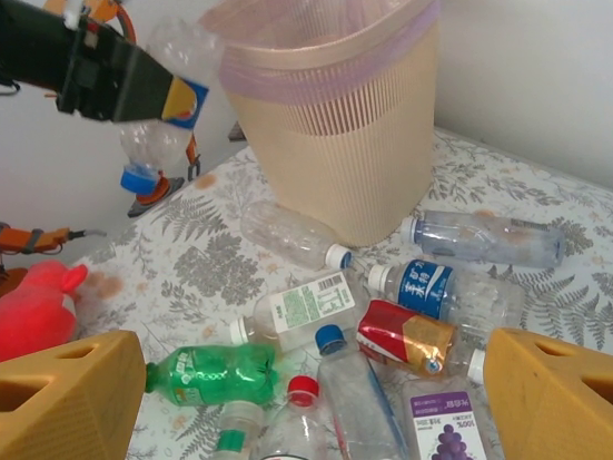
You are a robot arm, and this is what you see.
what's the forward distance to the green Sprite bottle located at column 213, row 373 from the fingertips along the approach axis
Measure in m. Reply in plain English. The green Sprite bottle located at column 213, row 373 is 0.250 meters ahead.
Work out how much the end effector should move sideways and vertically to point at the green Sprite bottle located at column 213, row 373. Measure in m. Reply in plain English. I'd say 0.102 meters left and 0.293 meters down.
What is the separation between the fingertips and the tall beige ribbed plastic bin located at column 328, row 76 (m)? Reply in plain English. Roughly 0.349 meters.
